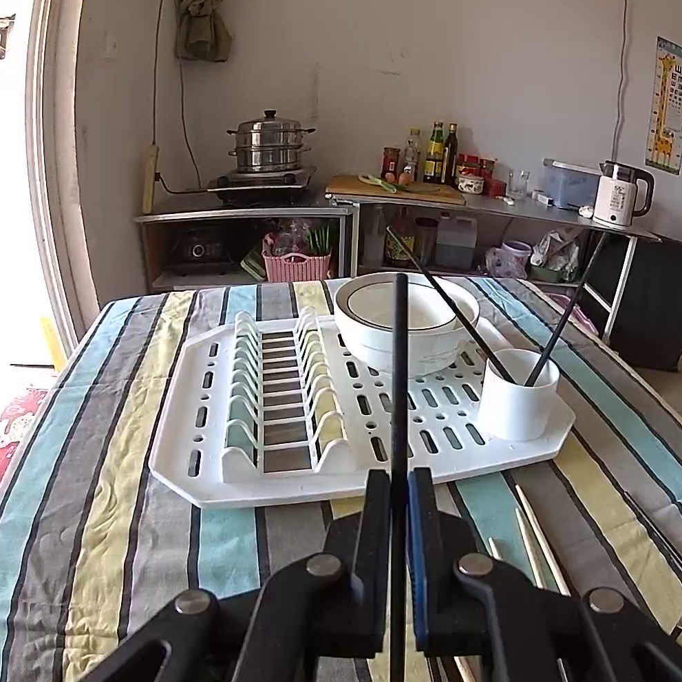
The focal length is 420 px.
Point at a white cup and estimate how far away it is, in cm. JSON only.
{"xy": [515, 412], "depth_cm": 33.7}
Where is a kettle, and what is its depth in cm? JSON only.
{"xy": [618, 188], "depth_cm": 115.2}
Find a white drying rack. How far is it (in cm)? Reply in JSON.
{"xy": [270, 415], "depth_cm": 36.2}
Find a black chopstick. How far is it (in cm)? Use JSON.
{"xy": [393, 235], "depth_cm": 146.3}
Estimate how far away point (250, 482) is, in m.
0.291
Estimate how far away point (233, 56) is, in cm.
115.4
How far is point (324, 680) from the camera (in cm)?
18.4
